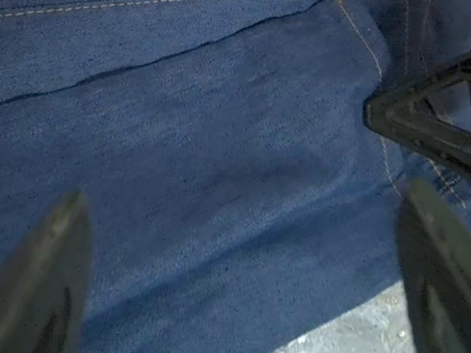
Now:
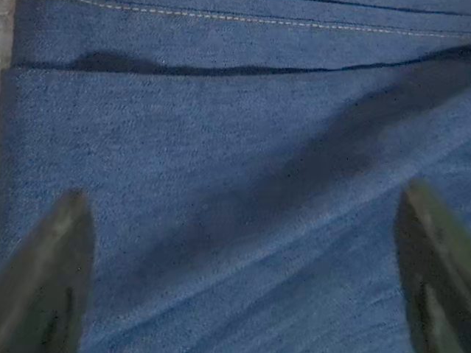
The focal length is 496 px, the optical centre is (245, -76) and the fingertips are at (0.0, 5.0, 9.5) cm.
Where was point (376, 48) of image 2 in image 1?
[241, 13]
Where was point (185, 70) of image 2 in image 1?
out of view
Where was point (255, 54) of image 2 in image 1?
[91, 45]
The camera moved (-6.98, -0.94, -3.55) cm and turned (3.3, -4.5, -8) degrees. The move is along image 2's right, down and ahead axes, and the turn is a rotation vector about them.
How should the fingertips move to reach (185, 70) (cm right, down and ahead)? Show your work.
Same point in image 1: out of view, so can't triangulate
Estimated depth ~ 26.3 cm
Right of the camera ~ -3.2 cm
Down from the camera ~ 7.2 cm
Offset = (right, down, depth) - fingertips = (-3.2, 7.2, 26.3) - (0.0, 5.0, 9.5) = (-3.2, 2.2, 16.8) cm
Would the fingertips close on that exact spot? no
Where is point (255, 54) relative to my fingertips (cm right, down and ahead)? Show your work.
Same point in image 1: (91, 45)
Lens distortion: small
Corrected for the turn = (91, 45) rotated by (-3.3, 4.5, 8) degrees = (114, 53)
Parallax in x = 114 - 255 = -141 px
Pixels from centre = 114 - 245 = -131 px
Depth = (focal length * move right - pixels from centre * move ahead) / parallax = (496 * (-6.98) - (-131) * (-3.55)) / (-141) = (-3462.08 - 465.05) / (-141) = -3927.13 / (-141) = 27.9 cm
Right of the camera ~ 0.6 cm
Down from the camera ~ 6.8 cm
Offset = (right, down, depth) - fingertips = (0.6, 6.8, 27.9) - (0.0, 5.0, 9.5) = (0.6, 1.8, 18.4) cm
Would the fingertips close on that exact spot? no
